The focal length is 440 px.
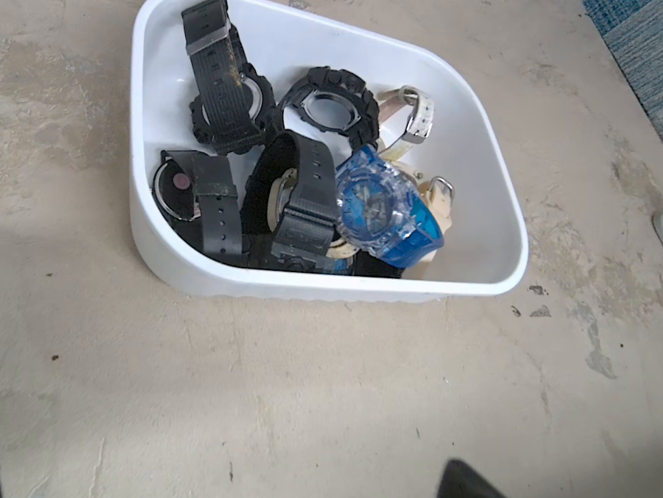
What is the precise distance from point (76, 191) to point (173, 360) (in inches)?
3.93

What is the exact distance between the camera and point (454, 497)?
104 millimetres

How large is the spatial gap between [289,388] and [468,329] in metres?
0.152

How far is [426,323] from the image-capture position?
32.7cm

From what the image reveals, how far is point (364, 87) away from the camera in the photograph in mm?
296

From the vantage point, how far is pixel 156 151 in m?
0.247

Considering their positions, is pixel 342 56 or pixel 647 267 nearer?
pixel 342 56

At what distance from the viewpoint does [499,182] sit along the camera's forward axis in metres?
0.329

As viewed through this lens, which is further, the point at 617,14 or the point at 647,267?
the point at 617,14

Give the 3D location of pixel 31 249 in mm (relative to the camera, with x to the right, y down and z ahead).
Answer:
(-149, 1, 192)

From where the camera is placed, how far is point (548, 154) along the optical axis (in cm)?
50.6

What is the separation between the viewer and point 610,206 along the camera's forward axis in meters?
0.530

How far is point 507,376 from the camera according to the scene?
0.353 m

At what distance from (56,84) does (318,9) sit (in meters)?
0.246

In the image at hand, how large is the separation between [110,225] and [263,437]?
0.133 m

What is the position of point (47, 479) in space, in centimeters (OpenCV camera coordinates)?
(-12.0, 9.3, 16.9)

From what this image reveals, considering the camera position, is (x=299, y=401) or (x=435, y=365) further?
(x=435, y=365)
